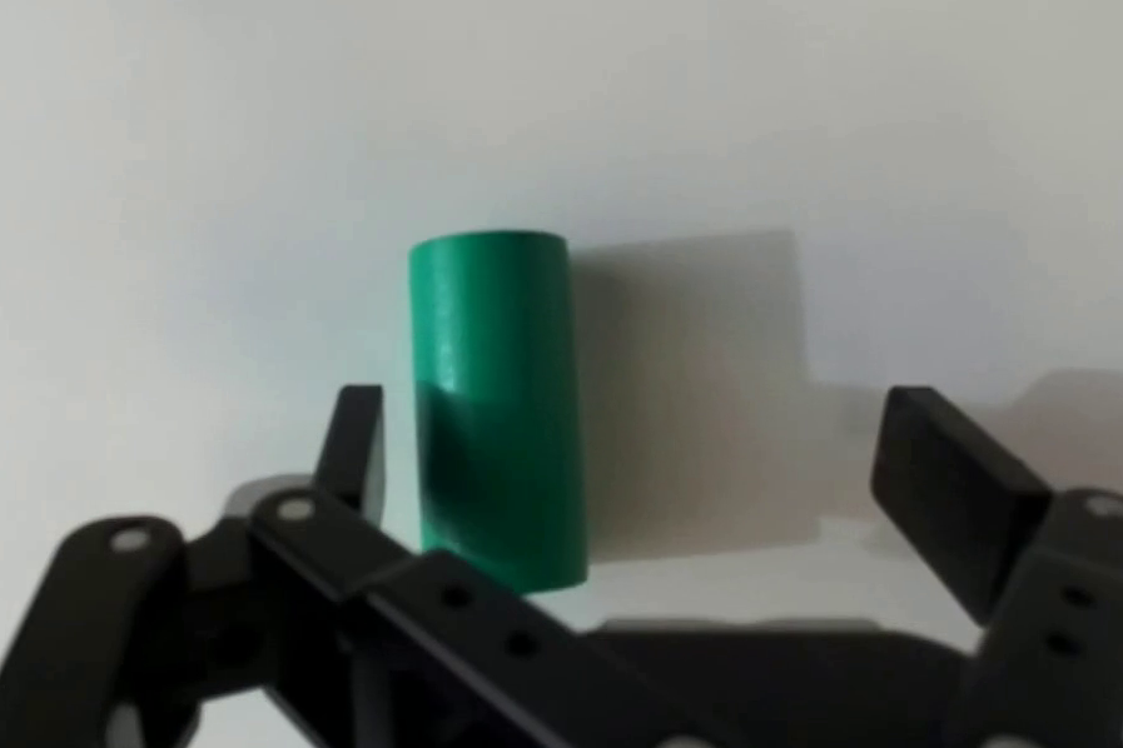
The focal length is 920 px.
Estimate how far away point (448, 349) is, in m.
0.153
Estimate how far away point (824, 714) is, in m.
0.085
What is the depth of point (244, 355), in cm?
18.4
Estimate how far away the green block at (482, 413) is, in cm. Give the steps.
Physical size: about 2.8 cm
Edge pixels: (416, 416), (580, 409)
Apparent size = sqrt((580 - 416)^2 + (416 - 409)^2) = 164 px
Depth = focal length * physical size / apparent size = 920 * 2.8 / 164 = 15.7 cm
